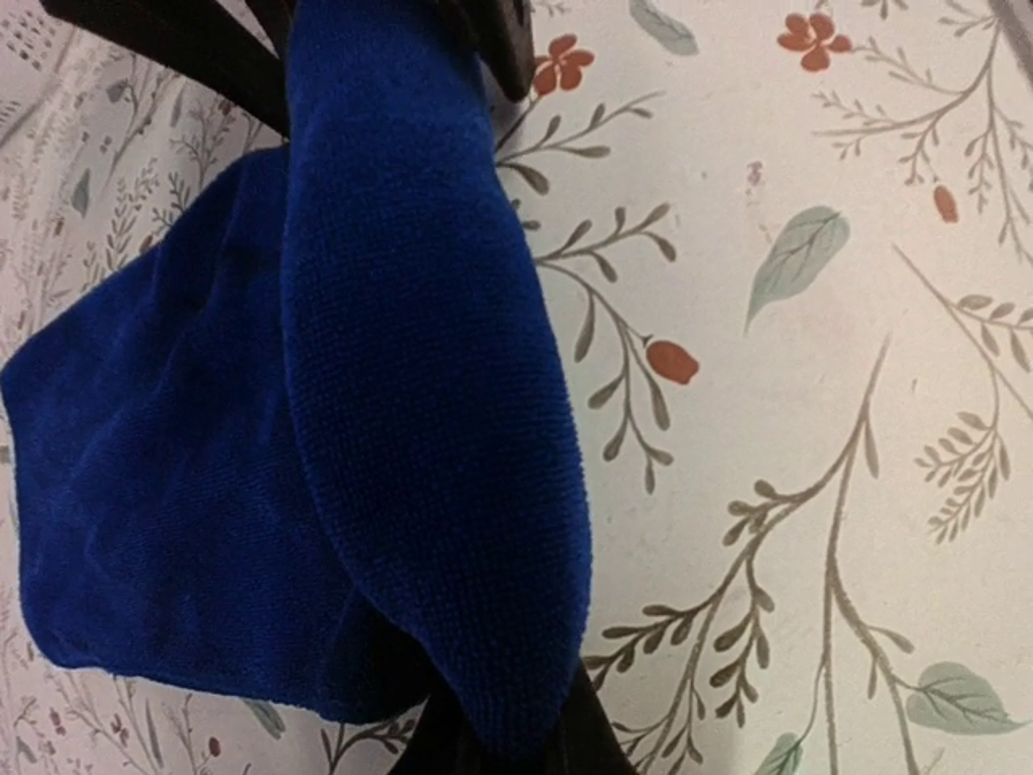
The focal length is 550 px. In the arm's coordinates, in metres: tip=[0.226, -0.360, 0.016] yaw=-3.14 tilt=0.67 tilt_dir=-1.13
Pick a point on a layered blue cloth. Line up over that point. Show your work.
Layered blue cloth: pixel (339, 523)
Where the gripper would land: (532, 639)
Gap right in the picture ~ -0.014 m
Gap up in the picture ~ 0.028 m
Picture right, in the arm's axes = (cos(yaw), sin(yaw)) = (cos(-3.14), sin(-3.14)) = (-1.000, -0.002)
Picture up, in the arm's axes = (-sin(yaw), cos(yaw)) = (0.002, -1.000)
Move = gap right * picture right + gap up * picture up = -0.014 * (-1.000, -0.002) + 0.028 * (0.002, -1.000) = (0.014, -0.028) m
Target = tip + move = (0.226, -0.360) + (0.014, -0.028) = (0.240, -0.388) m
Distance to move = sqrt(0.014**2 + (-0.028)**2) = 0.031 m
Lined up before the move (within 0.02 m)? 0.031 >= 0.02, so no
